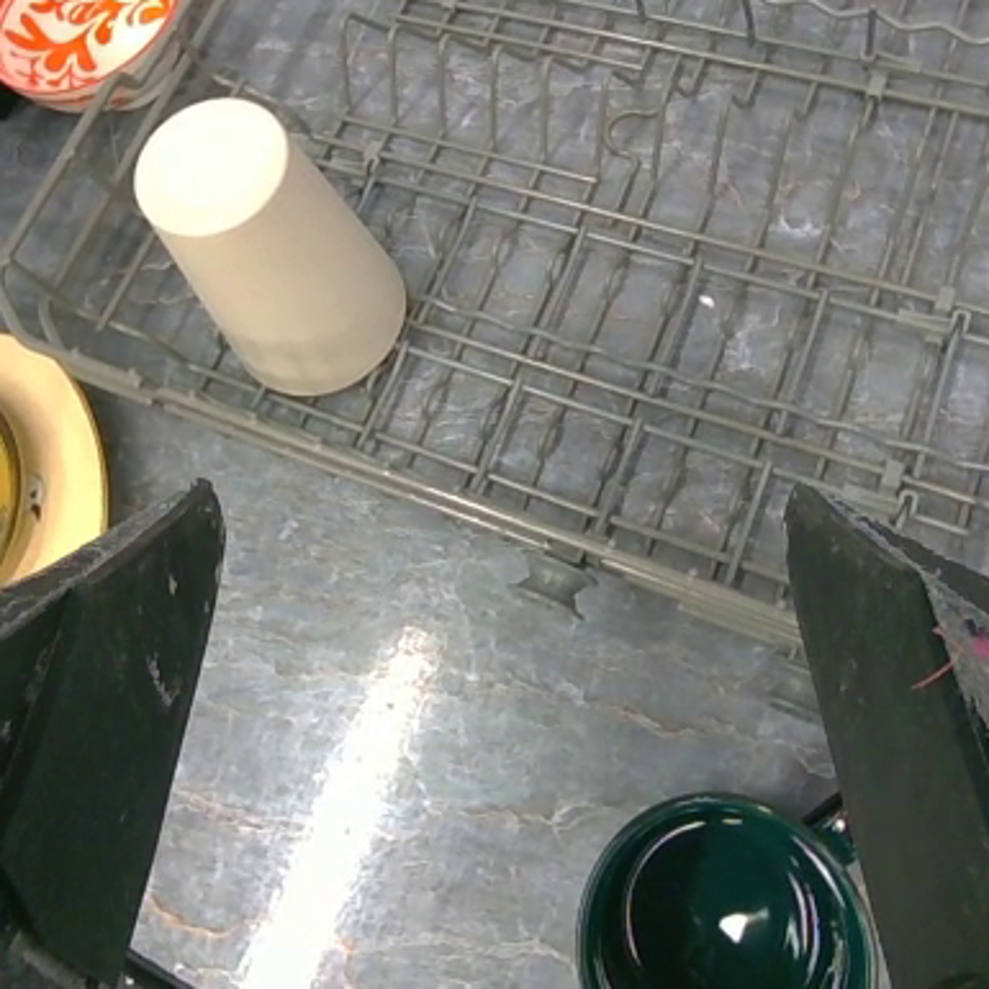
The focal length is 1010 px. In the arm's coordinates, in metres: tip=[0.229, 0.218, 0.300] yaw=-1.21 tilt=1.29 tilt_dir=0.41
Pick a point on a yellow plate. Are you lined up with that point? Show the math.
Yellow plate: pixel (42, 404)
Going straight down, the gripper lands at: (640, 711)
Gap right in the picture ~ -0.276 m
Gap up in the picture ~ 0.144 m
Picture right, in the arm's axes = (cos(yaw), sin(yaw)) = (cos(-1.21), sin(-1.21)) = (0.353, -0.936)
Picture up, in the arm's axes = (-sin(yaw), cos(yaw)) = (0.936, 0.353)
Move = gap right * picture right + gap up * picture up = -0.276 * (0.353, -0.936) + 0.144 * (0.936, 0.353) = (0.037, 0.309) m
Goal = tip + move = (0.229, 0.218) + (0.037, 0.309) = (0.266, 0.527) m
Length of the move = sqrt(0.037**2 + 0.309**2) = 0.311 m
Lined up (within 0.02 m)? 0.311 >= 0.02, so no
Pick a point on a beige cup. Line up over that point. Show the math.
Beige cup: pixel (281, 263)
Going straight down, the gripper lands at: (640, 711)
Gap right in the picture ~ -0.120 m
Gap up in the picture ~ 0.155 m
Picture right, in the arm's axes = (cos(yaw), sin(yaw)) = (cos(-1.21), sin(-1.21)) = (0.353, -0.936)
Picture up, in the arm's axes = (-sin(yaw), cos(yaw)) = (0.936, 0.353)
Move = gap right * picture right + gap up * picture up = -0.120 * (0.353, -0.936) + 0.155 * (0.936, 0.353) = (0.103, 0.167) m
Goal = tip + move = (0.229, 0.218) + (0.103, 0.167) = (0.332, 0.385) m
Length of the move = sqrt(0.103**2 + 0.167**2) = 0.196 m
Lined up before the move (within 0.02 m)? 0.196 >= 0.02, so no
